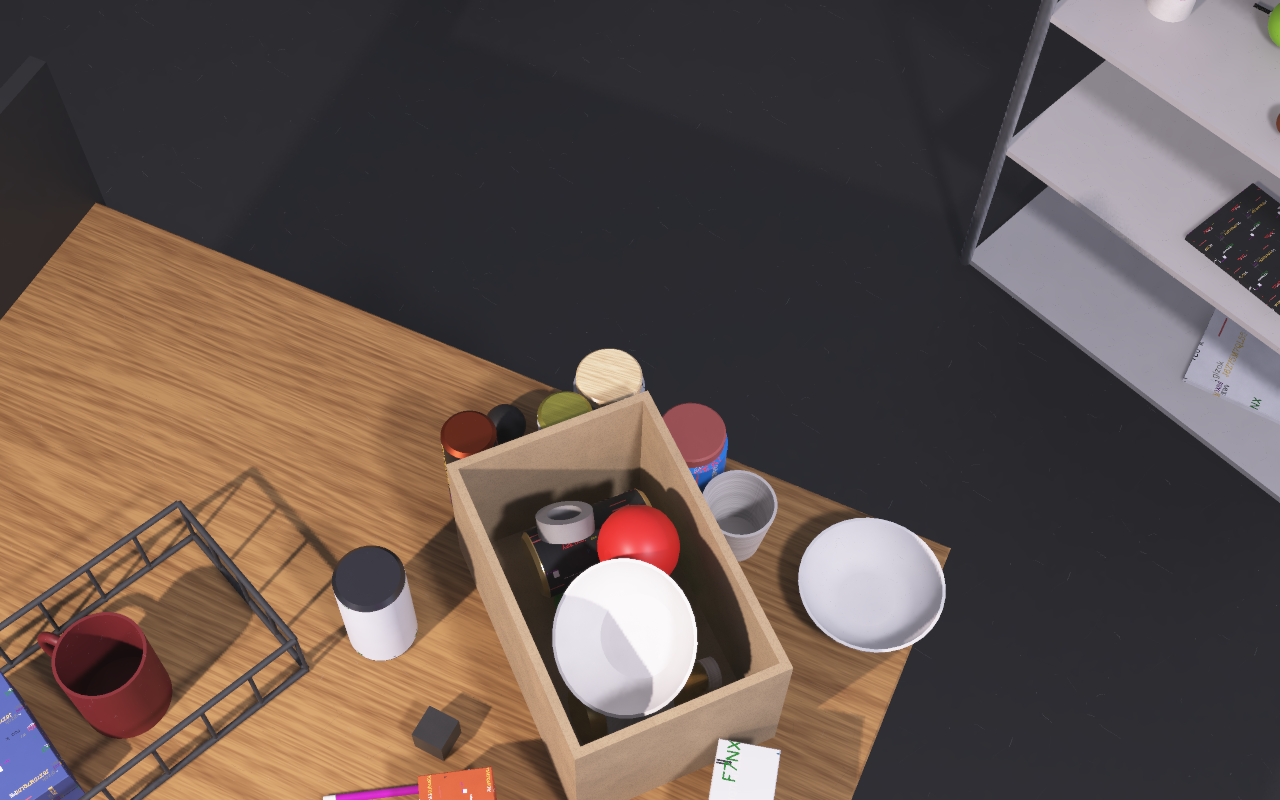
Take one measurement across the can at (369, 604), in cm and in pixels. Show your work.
Physical span ≈ 6.4 cm
Edges: (341, 614), (409, 591)
Apparent span = sqrt((409 - 341)^2 + (614 - 591)^2) = 72 px
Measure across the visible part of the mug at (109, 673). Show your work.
Physical span ≈ 12.0 cm
Edges: (78, 620), (144, 731)
Apparent span = sqrt((144 - 78)^2 + (731 - 620)^2) = 129 px
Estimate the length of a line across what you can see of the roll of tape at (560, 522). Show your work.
Physical span ≈ 5.2 cm
Edges: (536, 522), (594, 522)
Apparent span = 594 - 536 = 58 px
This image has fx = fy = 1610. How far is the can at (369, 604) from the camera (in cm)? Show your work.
Distance from the camera = focal length * physical span / apparent span = 1610 * 6.4 / 72 = 143.1 cm
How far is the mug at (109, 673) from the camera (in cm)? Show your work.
Distance from the camera = focal length * physical span / apparent span = 1610 * 12.0 / 129 = 149.8 cm
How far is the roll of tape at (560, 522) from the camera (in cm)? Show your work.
Distance from the camera = focal length * physical span / apparent span = 1610 * 5.2 / 58 = 144.3 cm
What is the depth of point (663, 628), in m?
1.426
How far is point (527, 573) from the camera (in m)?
1.585
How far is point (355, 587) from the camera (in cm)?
144.4
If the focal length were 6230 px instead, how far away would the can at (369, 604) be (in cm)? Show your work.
Distance from the camera = focal length * physical span / apparent span = 6230 * 6.4 / 72 = 553.8 cm
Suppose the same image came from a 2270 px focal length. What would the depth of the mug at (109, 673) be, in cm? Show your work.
Distance from the camera = focal length * physical span / apparent span = 2270 * 12.0 / 129 = 211.2 cm
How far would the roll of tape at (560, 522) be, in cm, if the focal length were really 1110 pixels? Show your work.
Distance from the camera = focal length * physical span / apparent span = 1110 * 5.2 / 58 = 99.5 cm
